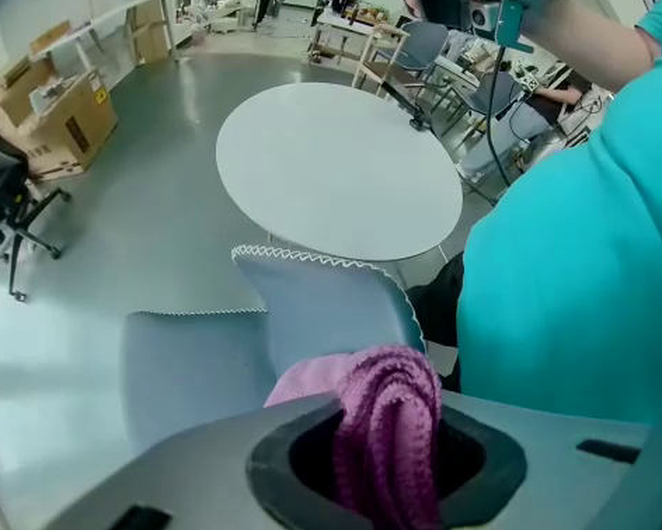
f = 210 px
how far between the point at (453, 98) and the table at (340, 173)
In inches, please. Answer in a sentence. From the point at (453, 98) to the table at (340, 173) it is 119.5 inches.
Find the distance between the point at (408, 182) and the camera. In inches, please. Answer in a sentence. The depth of the point at (408, 182) is 15.8 inches.
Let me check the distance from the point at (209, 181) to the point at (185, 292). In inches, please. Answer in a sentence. Taking depth into account, the point at (209, 181) and the point at (185, 292) are 24.2 inches apart.
